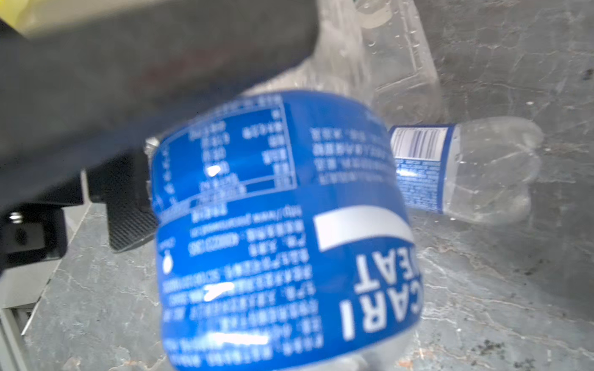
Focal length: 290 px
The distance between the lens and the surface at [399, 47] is 212 mm.
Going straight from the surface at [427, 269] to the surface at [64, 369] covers 457 mm.
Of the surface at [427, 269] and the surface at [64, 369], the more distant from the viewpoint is the surface at [64, 369].
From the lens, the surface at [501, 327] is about 173 mm away.
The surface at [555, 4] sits 222 mm from the camera.
